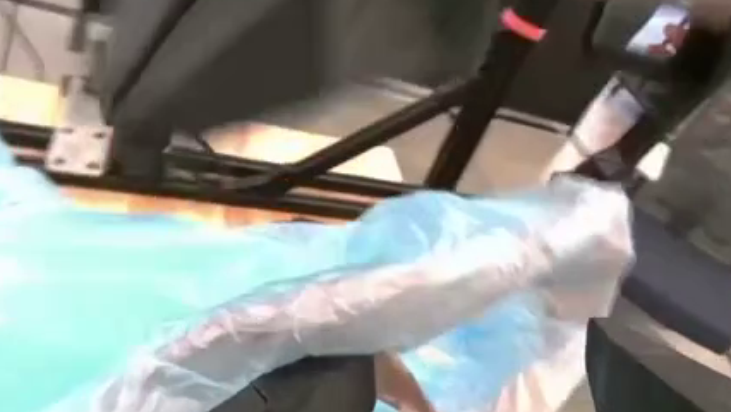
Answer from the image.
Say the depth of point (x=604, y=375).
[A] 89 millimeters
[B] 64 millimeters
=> [A] 89 millimeters
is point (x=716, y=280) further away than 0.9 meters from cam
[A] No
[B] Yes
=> [B] Yes
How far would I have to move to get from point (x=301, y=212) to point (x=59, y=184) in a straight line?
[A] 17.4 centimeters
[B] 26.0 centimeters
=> [B] 26.0 centimeters
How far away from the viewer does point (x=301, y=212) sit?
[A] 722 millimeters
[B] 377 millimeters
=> [A] 722 millimeters
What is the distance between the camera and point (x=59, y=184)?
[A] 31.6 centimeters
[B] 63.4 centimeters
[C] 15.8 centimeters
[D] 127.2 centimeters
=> [B] 63.4 centimeters
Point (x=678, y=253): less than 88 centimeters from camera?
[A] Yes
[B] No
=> [B] No
